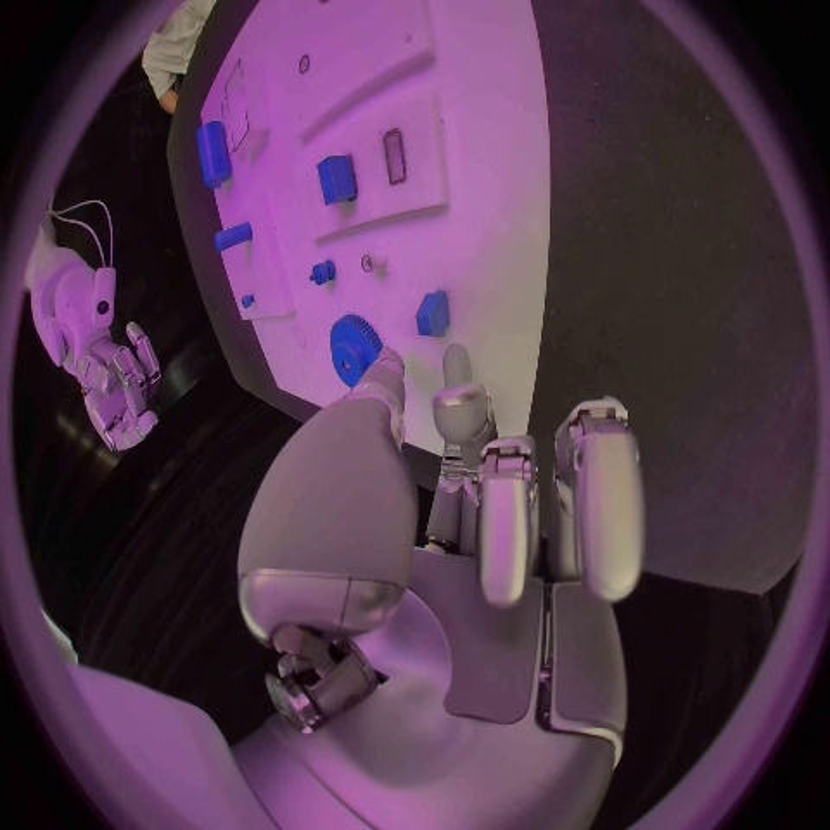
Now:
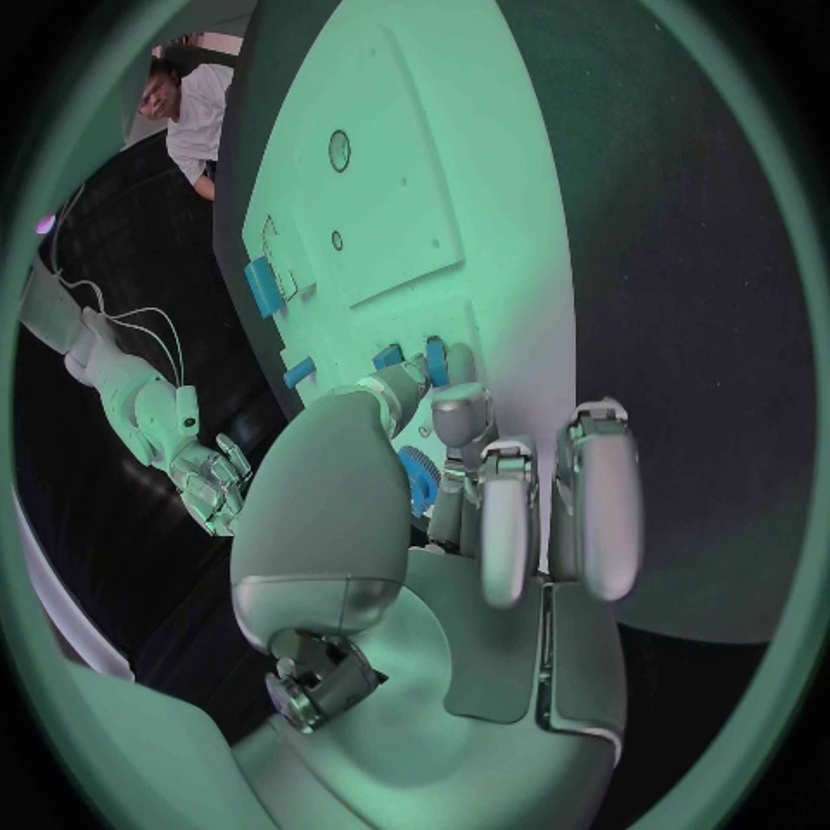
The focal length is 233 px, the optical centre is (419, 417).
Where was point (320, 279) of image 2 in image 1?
[276, 121]
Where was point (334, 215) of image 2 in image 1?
[308, 40]
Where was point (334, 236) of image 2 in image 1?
[302, 60]
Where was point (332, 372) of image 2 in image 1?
[270, 237]
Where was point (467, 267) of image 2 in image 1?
[439, 62]
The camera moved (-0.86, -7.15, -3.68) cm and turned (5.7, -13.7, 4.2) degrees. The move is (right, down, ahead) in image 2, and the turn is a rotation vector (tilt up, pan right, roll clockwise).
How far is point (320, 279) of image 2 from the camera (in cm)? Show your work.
In image 1: (276, 121)
Lens distortion: too large to triangulate
Depth by eye: about 19.0 cm
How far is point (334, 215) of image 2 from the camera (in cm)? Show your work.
In image 1: (308, 40)
Lens distortion: too large to triangulate
Depth by eye: about 13.4 cm
